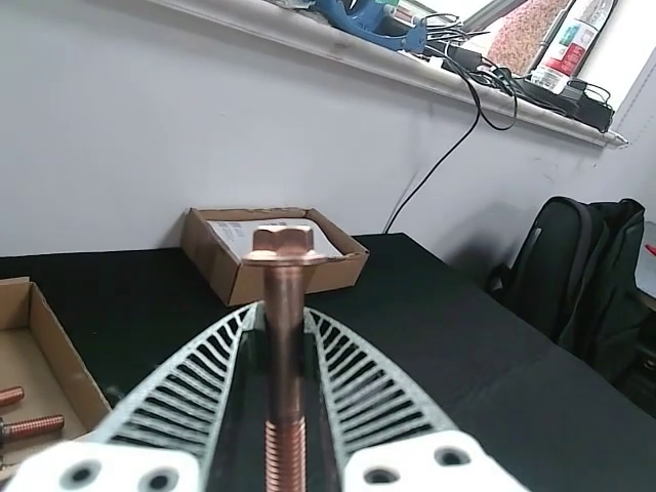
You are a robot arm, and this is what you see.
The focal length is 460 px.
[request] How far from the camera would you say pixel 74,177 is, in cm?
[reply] 41.7 cm
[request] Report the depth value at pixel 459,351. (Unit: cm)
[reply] 57.0 cm
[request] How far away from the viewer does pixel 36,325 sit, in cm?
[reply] 33.1 cm
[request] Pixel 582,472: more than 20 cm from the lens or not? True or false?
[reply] true
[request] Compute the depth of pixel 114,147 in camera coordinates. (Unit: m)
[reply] 0.423 m
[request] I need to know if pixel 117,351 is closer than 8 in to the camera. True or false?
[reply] false
